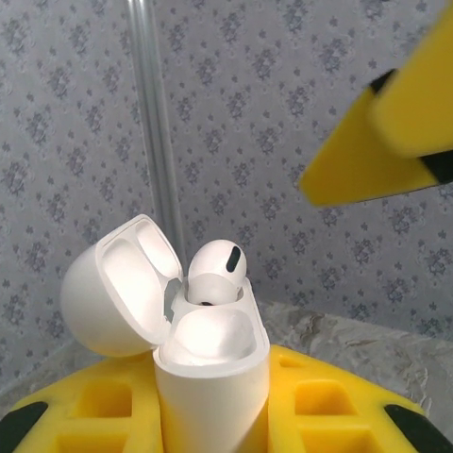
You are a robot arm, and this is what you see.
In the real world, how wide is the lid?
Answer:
22 millimeters
